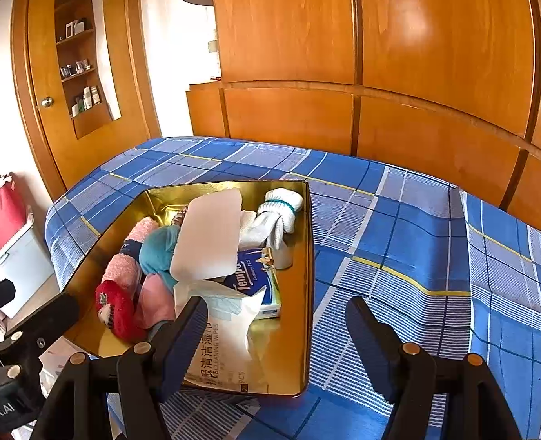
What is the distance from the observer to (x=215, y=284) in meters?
0.194

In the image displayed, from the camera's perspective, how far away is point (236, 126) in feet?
2.161

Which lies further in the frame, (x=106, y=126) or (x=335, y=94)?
(x=106, y=126)

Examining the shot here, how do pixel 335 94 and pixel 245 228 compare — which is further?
pixel 335 94

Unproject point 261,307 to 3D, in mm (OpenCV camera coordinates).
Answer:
(-8, 77, 202)

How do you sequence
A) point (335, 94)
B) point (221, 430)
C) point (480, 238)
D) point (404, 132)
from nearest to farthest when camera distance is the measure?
point (221, 430)
point (480, 238)
point (404, 132)
point (335, 94)

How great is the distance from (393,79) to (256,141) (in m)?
0.398

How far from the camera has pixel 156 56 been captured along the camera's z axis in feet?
4.238

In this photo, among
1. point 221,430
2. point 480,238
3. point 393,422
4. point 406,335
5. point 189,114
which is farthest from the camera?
point 189,114

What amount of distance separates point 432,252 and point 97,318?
17.22 inches

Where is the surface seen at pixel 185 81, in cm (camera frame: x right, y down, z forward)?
(-54.7, -89.9, 130.4)

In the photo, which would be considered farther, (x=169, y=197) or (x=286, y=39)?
(x=286, y=39)

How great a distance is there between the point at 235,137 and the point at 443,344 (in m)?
0.690

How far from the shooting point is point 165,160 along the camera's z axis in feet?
1.952

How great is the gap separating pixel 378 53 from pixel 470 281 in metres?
0.422

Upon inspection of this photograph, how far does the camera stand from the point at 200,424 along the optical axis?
137 millimetres

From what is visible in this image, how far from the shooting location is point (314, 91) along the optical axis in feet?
1.570

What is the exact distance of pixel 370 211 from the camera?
340 millimetres

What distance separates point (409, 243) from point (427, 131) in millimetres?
264

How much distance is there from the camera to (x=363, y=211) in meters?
0.339

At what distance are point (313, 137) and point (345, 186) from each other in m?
0.205

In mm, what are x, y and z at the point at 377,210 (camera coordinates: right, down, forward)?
(161, -15, 340)

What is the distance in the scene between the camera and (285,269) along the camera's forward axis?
26.9 centimetres
